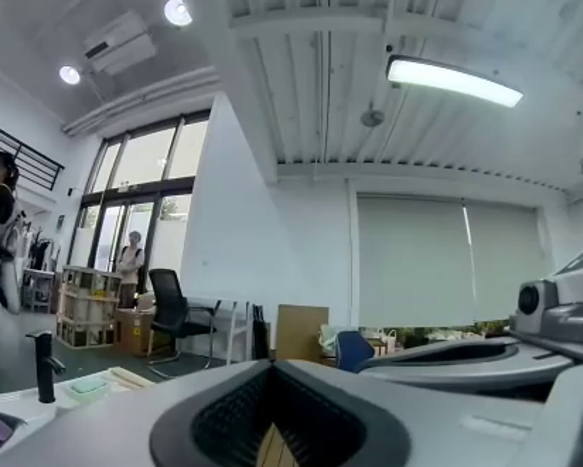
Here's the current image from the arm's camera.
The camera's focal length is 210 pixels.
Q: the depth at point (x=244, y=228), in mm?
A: 2801 millimeters
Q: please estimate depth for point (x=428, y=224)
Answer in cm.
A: 279.4 centimeters
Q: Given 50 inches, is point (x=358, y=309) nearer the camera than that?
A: No
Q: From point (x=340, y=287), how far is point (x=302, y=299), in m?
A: 0.481 meters
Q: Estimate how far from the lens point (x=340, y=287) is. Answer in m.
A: 2.499 meters
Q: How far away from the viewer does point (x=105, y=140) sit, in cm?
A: 417.4 centimeters
